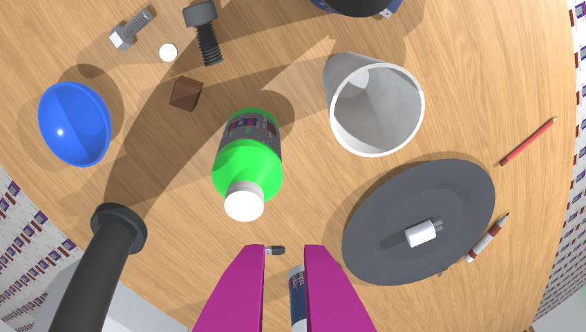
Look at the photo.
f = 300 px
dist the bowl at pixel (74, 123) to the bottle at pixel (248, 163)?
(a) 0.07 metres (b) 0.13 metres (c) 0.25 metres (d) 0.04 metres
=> (c)
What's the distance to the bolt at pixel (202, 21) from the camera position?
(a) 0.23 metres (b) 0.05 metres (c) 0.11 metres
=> (a)
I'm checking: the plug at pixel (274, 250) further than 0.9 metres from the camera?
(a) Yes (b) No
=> (b)
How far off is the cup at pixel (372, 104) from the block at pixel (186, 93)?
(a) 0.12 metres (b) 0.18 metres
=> (b)
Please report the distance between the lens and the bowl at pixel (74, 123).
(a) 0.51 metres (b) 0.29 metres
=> (b)
